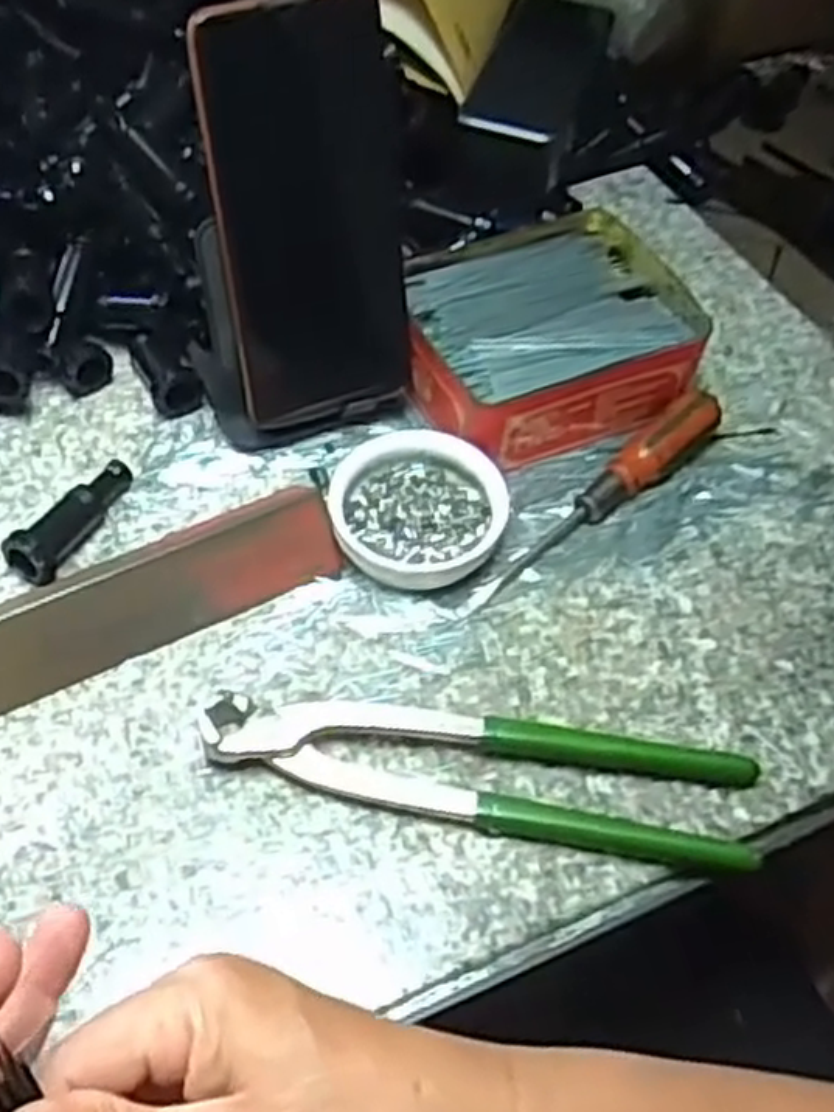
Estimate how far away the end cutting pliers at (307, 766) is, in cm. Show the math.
Opposite edges: (209, 762), (756, 852)
True size across the line of sight ≈ 20.2 cm
Size in the image = sqrt((756 - 209)^2 + (852 - 762)^2) = 554 px
Focal length ≈ 1080 px
Distance from the camera = focal length * true size / size in the image = 1080 * 20.2 / 554 = 39.4 cm
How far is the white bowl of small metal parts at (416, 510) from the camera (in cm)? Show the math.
Opposite edges: (325, 510), (512, 510)
True size across the line of sight ≈ 7.9 cm
Size in the image = 512 - 325 = 187 px
Distance from the camera = focal length * true size / size in the image = 1080 * 7.9 / 187 = 45.6 cm
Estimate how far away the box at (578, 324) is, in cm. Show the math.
Opposite edges: (410, 396), (705, 311)
True size across the line of sight ≈ 14.2 cm
Size in the image = sqrt((705 - 410)^2 + (396 - 311)^2) = 307 px
Distance from the camera = focal length * true size / size in the image = 1080 * 14.2 / 307 = 50.0 cm
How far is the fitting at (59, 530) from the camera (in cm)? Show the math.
Opposite edges: (116, 458), (18, 575)
True size across the line of sight ≈ 6.5 cm
Size in the image = sqrt((116 - 18)^2 + (575 - 458)^2) = 153 px
Distance from the camera = focal length * true size / size in the image = 1080 * 6.5 / 153 = 45.9 cm
